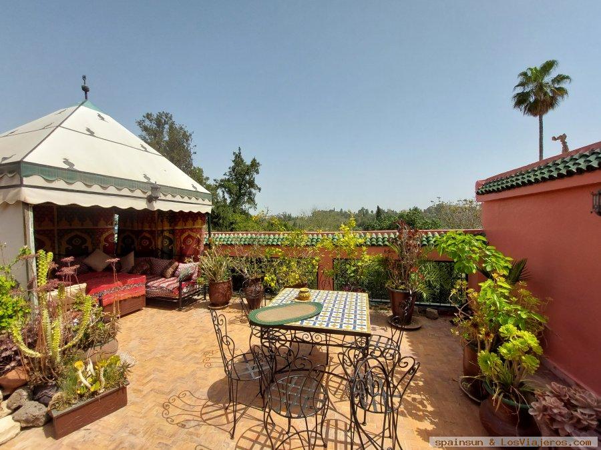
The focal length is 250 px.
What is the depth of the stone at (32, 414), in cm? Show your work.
Opposite edges: (11, 415), (48, 415)
True size ~ 39.9 cm
Size in the image = 48 - 11 = 37 px
Distance from the camera = focal length * true size / size in the image = 250 * 39.9 / 37 = 269.6 cm
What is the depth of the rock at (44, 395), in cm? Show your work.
Opposite edges: (33, 393), (57, 393)
True size ~ 28.0 cm
Size in the image = 57 - 33 = 24 px
Distance from the camera = focal length * true size / size in the image = 250 * 28.0 / 24 = 291.7 cm
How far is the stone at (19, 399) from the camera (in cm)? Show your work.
Opposite edges: (6, 406), (30, 389)
True size ~ 34.0 cm
Size in the image = sqrt((30 - 6)**2 + (406 - 389)**2) = 29 px
Distance from the camera = focal length * true size / size in the image = 250 * 34.0 / 29 = 293.1 cm
